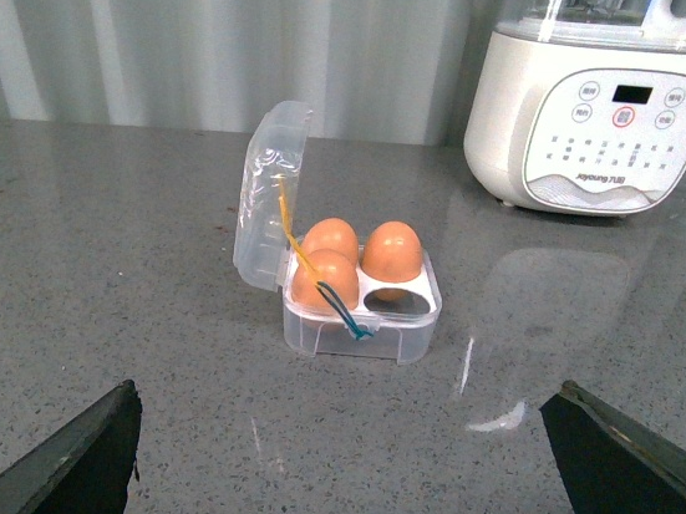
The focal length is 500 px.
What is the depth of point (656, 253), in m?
0.47
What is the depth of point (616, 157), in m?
0.47
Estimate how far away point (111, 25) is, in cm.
69.0
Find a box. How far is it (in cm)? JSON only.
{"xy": [402, 324], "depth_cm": 29.8}
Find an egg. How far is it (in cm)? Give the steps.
Location: (330, 234)
Edges: (308, 232), (357, 244)
Size in the image = √((357 - 308)² + (244 - 232)²) = 50 px
Physical size ≈ 3.5 cm
Distance = focal length × physical size / size in the image = 500 × 3.5 / 50 = 35.0 cm
